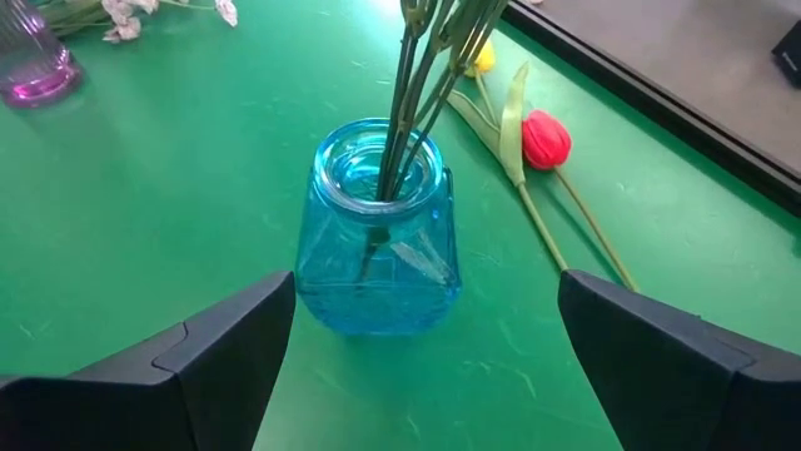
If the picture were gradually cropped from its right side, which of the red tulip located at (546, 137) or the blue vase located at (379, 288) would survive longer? The blue vase.
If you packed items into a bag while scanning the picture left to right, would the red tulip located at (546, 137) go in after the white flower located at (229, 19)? Yes.
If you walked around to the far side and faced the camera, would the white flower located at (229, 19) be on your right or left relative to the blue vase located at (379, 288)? Right.
